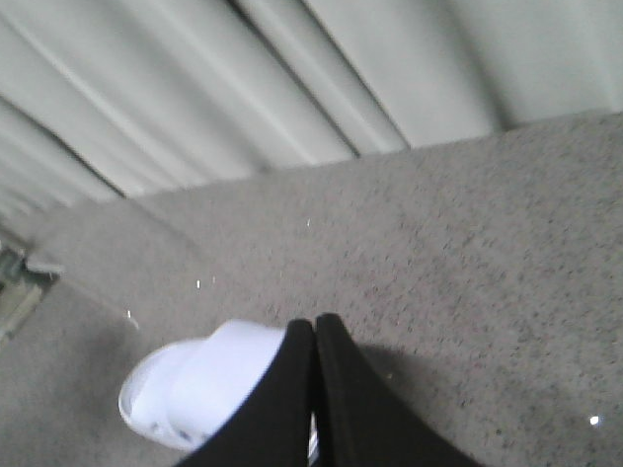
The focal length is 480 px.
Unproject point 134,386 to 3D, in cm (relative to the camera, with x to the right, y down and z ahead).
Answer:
(-16.6, 14.3, 46.2)

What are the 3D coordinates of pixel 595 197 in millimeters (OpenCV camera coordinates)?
(208, -26, 355)

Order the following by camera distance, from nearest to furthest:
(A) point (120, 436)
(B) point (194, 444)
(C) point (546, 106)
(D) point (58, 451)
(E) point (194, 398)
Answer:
(E) point (194, 398) → (B) point (194, 444) → (C) point (546, 106) → (A) point (120, 436) → (D) point (58, 451)

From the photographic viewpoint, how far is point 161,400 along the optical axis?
0.397m

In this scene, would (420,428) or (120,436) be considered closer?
(420,428)

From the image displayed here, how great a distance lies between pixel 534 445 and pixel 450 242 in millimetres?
171

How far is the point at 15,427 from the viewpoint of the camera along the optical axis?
0.627 metres

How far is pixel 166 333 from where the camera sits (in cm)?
56.9

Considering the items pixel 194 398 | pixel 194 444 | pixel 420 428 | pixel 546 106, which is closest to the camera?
pixel 420 428

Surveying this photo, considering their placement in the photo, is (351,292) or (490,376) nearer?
(490,376)

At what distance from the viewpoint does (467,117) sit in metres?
0.457

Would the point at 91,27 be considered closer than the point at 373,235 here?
No

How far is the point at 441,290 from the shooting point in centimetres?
38.1

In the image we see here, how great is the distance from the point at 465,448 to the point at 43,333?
0.689 meters

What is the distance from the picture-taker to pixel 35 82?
709 millimetres

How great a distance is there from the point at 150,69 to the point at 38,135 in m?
0.414

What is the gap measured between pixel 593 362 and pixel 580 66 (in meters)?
0.233

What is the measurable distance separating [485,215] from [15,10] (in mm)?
589

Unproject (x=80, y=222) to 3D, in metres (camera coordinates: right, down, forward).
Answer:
(-0.483, -0.023, 1.023)

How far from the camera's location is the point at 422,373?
13.63 inches

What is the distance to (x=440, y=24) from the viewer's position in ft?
1.289

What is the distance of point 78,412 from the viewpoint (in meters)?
0.568

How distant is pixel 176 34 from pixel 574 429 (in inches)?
20.50
